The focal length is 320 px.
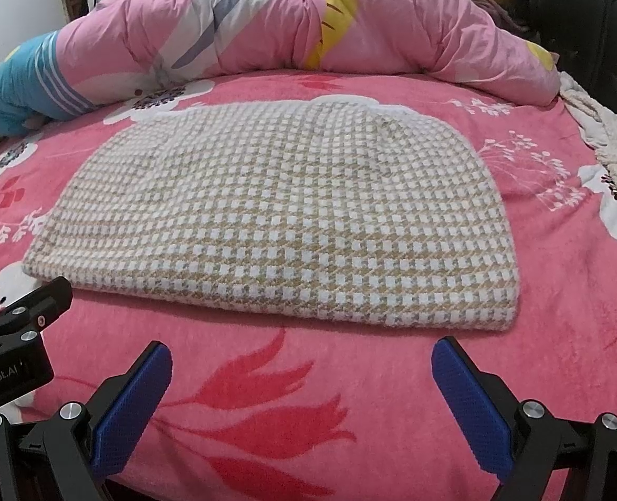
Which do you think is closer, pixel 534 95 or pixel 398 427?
pixel 398 427

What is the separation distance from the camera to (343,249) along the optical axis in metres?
0.225

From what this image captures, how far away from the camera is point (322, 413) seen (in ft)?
0.586

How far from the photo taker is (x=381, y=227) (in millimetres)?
234

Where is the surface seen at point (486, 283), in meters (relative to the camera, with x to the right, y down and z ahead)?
(0.128, 0.023, 0.206)

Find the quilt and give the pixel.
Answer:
[137,28]

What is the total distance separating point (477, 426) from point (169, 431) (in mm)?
182

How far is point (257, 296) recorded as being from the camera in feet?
0.700

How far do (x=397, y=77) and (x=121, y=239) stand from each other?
57.6 cm

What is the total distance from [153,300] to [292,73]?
544 mm

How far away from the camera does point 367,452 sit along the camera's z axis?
161 millimetres

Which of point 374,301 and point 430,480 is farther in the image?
point 374,301

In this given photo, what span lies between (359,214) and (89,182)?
0.965 ft

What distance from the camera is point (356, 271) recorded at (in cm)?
21.9

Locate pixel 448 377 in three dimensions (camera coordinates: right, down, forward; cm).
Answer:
(4.9, 4.4, 9.8)

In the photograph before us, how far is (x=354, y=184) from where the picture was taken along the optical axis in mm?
267

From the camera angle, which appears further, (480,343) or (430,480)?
(480,343)

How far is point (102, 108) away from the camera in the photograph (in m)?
0.607
